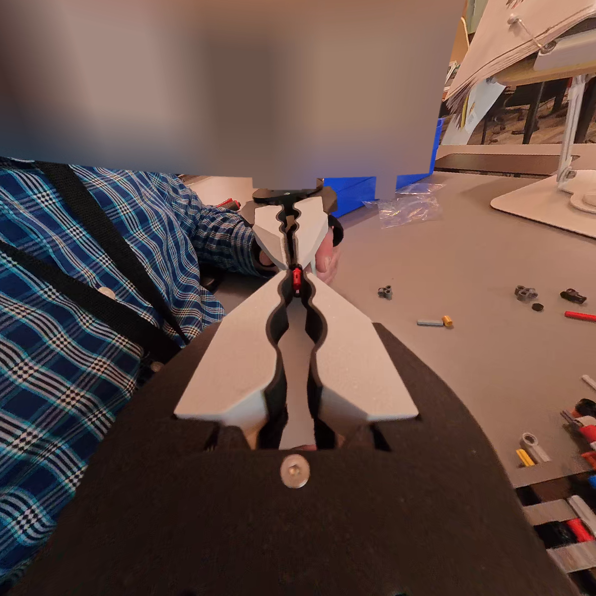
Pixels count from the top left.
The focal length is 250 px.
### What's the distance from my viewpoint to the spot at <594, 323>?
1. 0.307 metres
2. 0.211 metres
2

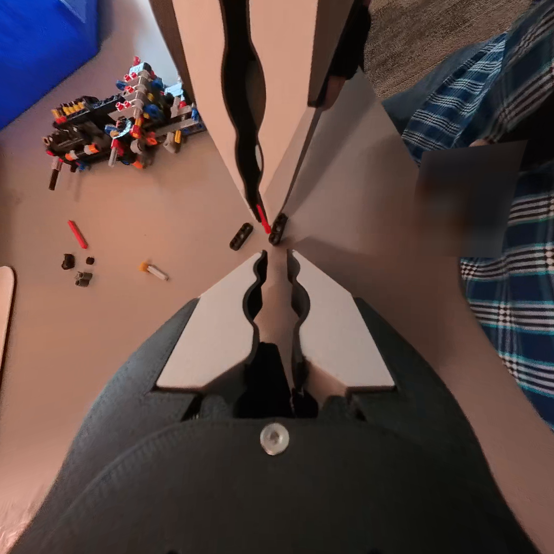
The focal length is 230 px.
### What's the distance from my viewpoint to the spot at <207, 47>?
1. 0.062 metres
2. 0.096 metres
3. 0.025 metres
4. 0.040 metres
2

